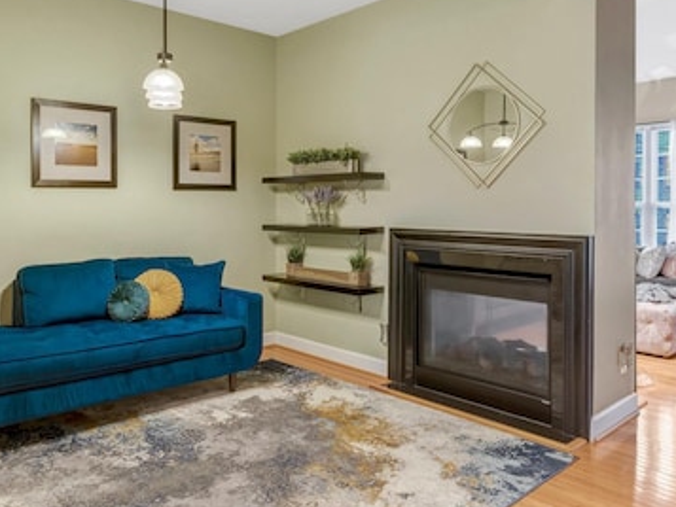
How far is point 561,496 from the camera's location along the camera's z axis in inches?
103

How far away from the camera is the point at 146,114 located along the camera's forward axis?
413 cm

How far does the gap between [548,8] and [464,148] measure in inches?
35.7

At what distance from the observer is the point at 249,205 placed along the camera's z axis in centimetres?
487

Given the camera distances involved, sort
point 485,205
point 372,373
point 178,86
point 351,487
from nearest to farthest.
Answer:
1. point 351,487
2. point 178,86
3. point 485,205
4. point 372,373

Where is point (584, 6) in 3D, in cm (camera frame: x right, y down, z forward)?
(129, -131, 313)

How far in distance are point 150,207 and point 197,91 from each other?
100cm

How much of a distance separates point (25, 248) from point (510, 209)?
3.05 meters

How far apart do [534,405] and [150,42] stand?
352cm

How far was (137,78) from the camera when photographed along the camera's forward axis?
4045 mm

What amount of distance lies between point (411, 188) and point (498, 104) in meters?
0.81

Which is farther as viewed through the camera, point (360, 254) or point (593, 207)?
point (360, 254)

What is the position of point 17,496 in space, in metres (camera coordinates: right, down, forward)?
(-1.35, 1.02, 2.36)

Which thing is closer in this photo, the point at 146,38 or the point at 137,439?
the point at 137,439

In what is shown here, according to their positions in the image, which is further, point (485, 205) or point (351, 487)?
point (485, 205)

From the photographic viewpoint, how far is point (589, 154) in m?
3.17

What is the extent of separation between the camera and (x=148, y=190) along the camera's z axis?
13.8ft

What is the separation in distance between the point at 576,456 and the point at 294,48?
11.9ft

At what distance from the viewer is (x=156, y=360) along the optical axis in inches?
129

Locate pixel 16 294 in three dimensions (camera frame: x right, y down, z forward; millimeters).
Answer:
(-2053, 259, 3521)

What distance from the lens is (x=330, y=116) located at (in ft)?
14.9

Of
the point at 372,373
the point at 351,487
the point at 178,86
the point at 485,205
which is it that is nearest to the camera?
the point at 351,487

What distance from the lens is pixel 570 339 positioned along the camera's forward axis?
10.6ft
